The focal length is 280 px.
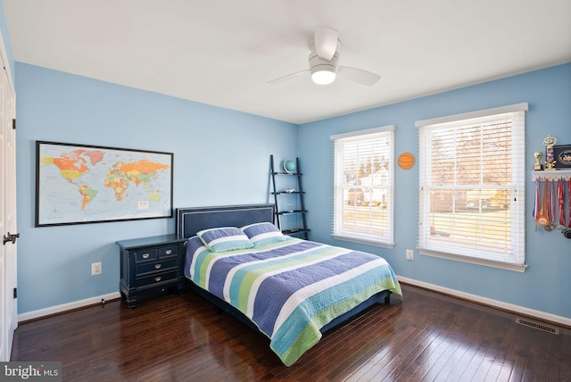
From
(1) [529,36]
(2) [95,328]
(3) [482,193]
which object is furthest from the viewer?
(3) [482,193]

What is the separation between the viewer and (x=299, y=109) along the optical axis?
171 inches

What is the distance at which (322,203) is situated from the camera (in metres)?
4.93

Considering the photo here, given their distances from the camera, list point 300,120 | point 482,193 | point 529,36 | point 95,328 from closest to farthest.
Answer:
1. point 529,36
2. point 95,328
3. point 482,193
4. point 300,120

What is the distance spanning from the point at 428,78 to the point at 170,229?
3.60 m

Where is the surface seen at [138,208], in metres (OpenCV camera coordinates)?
(-1.79, 0.21, 3.44)

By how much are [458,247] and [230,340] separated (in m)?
2.83

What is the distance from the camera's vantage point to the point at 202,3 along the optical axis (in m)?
1.85

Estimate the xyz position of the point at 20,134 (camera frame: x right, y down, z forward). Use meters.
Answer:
(-2.56, -0.55, 2.71)

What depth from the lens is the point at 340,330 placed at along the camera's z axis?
2631 mm

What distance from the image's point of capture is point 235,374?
2014 mm

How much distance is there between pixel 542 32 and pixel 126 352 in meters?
4.12

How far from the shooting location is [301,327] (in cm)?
211

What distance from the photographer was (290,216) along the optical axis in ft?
17.0

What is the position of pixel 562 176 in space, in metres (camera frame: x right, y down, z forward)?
(2.64, -0.14, 2.68)

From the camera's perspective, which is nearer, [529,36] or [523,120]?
[529,36]

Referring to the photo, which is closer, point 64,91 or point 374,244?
point 64,91

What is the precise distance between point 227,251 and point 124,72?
224cm

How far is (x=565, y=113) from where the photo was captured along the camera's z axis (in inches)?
106

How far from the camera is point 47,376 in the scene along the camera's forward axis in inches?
73.1

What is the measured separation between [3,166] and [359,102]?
375 centimetres

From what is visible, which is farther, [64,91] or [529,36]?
[64,91]

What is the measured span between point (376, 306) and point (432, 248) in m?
1.11
